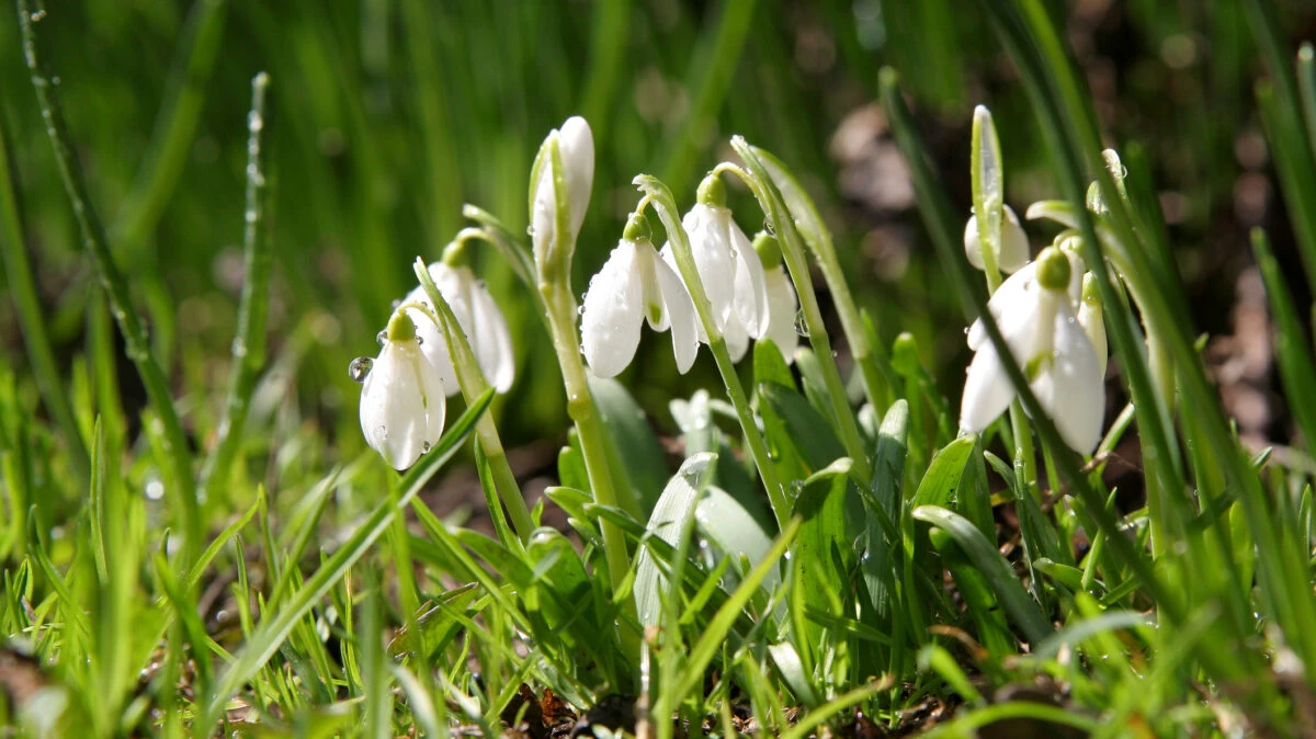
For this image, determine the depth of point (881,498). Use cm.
approx. 20.8 cm
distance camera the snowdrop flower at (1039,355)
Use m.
approx. 0.178 m
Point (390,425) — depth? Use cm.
approx. 20.1 cm
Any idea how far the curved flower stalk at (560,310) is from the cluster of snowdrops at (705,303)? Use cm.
approx. 1.9 cm
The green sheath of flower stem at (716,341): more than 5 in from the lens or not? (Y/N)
Y
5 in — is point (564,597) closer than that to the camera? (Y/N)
N
